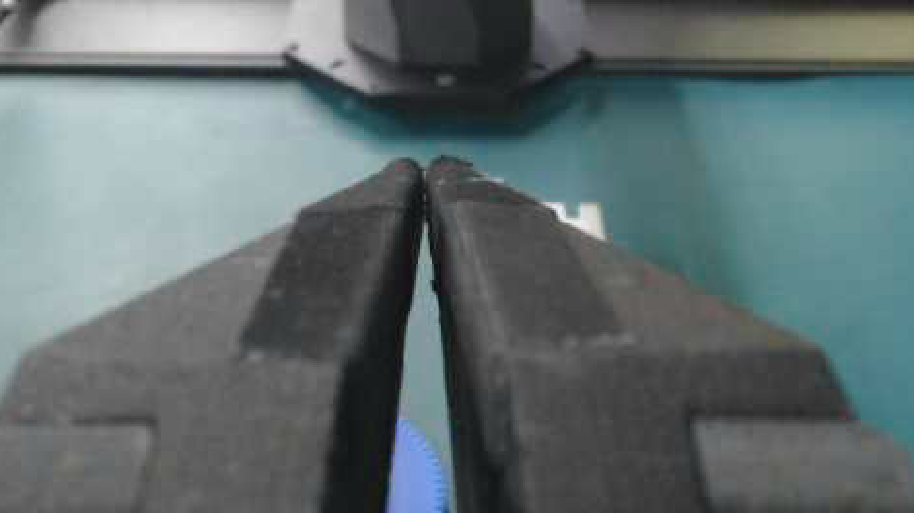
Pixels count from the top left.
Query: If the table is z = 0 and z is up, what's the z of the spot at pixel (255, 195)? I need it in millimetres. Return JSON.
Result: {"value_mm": 0}
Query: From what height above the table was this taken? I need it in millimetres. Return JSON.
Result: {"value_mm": 361}
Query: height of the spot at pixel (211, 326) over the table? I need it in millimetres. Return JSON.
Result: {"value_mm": 308}
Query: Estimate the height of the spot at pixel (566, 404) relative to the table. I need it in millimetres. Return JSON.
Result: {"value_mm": 311}
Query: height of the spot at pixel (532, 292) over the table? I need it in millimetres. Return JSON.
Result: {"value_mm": 307}
